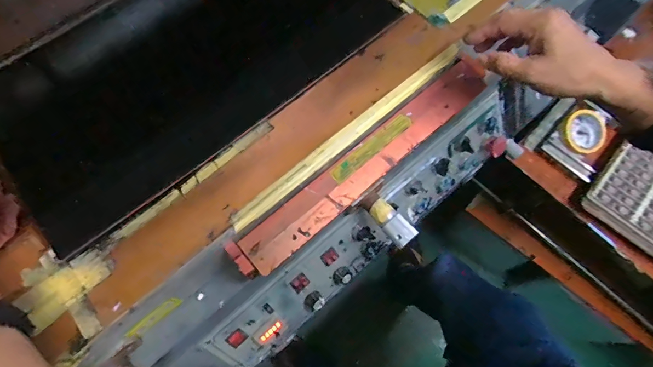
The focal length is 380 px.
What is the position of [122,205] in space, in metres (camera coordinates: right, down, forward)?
(-0.355, 0.039, 0.655)

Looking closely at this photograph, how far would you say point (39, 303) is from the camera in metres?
0.386

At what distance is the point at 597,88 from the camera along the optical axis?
363 mm

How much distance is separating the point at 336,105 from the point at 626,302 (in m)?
0.962

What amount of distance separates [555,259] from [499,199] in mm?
216

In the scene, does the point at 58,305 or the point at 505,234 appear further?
the point at 505,234

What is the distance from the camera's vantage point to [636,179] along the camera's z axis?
2.543 ft

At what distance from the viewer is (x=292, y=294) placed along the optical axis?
56.9 centimetres

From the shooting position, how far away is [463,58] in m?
0.503

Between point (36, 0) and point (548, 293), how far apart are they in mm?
1292

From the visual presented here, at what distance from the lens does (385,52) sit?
0.480 meters

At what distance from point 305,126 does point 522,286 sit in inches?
37.41

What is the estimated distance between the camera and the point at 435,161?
614mm

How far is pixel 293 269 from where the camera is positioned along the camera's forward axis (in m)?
0.549

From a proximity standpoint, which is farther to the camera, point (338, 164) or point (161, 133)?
point (161, 133)

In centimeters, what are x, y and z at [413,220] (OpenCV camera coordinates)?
(15.3, 6.5, 66.3)

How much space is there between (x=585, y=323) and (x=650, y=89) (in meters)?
0.907

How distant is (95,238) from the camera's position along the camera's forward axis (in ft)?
1.388

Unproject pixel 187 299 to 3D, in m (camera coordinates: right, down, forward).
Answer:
(-0.167, 0.140, 0.452)

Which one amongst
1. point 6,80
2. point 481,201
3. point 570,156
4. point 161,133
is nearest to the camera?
point 6,80

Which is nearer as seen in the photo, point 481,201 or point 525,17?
point 525,17

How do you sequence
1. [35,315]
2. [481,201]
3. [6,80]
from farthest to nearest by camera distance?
[481,201] → [6,80] → [35,315]

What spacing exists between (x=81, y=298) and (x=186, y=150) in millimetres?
369
